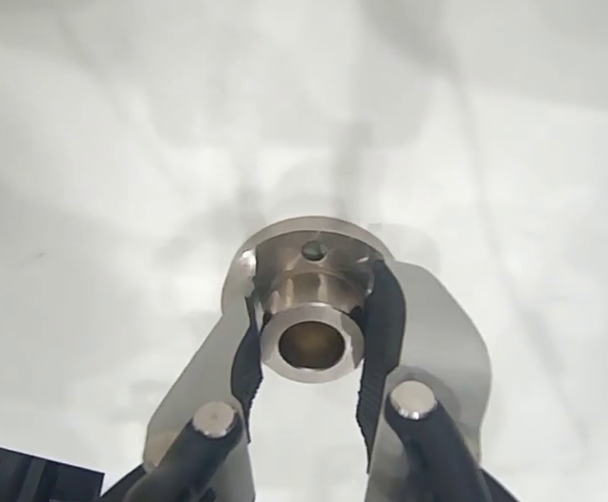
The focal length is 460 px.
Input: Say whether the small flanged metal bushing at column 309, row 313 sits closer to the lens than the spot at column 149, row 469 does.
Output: No
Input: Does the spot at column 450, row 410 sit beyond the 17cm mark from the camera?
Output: No
